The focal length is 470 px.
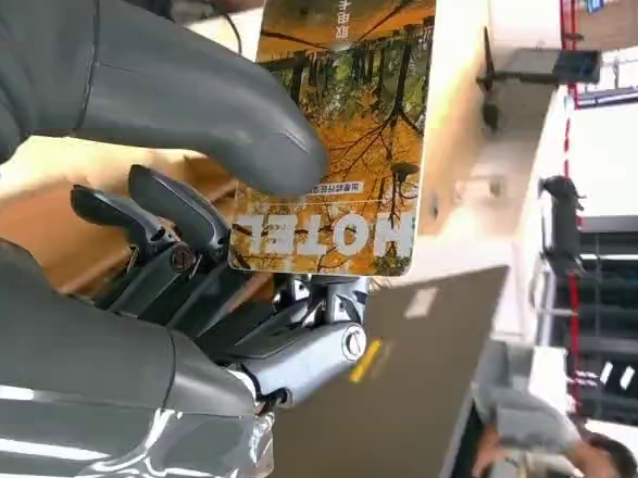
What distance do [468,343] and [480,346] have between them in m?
0.014

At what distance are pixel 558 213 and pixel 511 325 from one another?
9.52 inches

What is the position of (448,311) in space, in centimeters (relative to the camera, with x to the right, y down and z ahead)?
(15.7, 8.7, 56.8)

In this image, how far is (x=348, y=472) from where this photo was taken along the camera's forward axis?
1.322 ft

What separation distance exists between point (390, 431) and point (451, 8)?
1361 mm

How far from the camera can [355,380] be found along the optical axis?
51.9cm

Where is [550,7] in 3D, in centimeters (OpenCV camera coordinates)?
(86.5, -86.8, 173.0)

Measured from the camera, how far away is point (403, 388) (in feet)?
1.555

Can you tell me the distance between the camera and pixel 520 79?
1.708 metres

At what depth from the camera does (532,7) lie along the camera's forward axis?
1.748 m

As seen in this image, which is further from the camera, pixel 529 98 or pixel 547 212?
pixel 529 98

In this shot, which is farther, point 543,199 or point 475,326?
point 543,199

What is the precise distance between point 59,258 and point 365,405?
31.1 cm

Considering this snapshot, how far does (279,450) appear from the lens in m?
0.466

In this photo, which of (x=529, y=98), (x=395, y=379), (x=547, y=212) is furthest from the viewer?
(x=529, y=98)

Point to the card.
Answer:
[345,125]

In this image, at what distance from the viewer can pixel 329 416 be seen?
1.577 ft

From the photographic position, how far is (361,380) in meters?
0.515
